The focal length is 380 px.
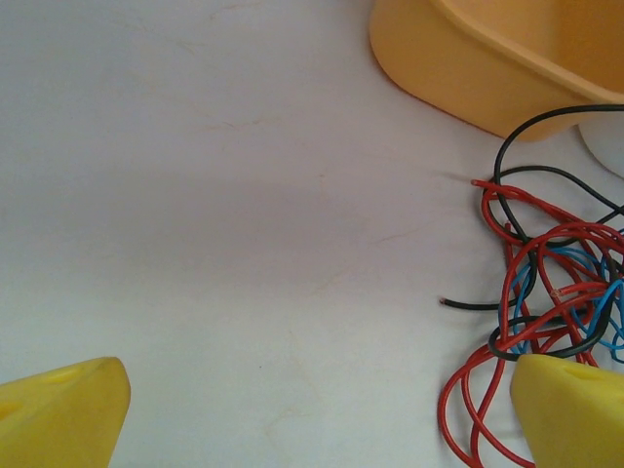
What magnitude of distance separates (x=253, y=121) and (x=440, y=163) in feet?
0.36

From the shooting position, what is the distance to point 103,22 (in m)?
0.18

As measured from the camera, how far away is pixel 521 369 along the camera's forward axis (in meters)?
0.09

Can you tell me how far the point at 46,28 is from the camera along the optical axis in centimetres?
17.3

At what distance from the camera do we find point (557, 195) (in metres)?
0.25

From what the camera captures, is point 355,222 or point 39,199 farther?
point 355,222

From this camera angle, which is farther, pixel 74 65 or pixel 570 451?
pixel 74 65

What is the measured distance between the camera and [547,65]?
176 millimetres

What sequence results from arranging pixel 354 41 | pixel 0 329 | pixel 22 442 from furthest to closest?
pixel 354 41 → pixel 0 329 → pixel 22 442

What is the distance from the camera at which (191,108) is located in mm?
184

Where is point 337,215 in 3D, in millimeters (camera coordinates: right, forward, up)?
(13, 192, 9)

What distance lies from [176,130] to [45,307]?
9.2 cm

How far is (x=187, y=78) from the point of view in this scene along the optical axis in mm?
188

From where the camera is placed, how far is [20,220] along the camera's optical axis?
0.15 metres

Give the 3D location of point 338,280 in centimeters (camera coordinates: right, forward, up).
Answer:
(1.2, 18.2, -2.2)

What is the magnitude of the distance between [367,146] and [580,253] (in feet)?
0.47

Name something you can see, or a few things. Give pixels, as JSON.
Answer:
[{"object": "cables", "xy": [561, 288]}]

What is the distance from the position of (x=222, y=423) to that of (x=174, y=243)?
0.248 feet
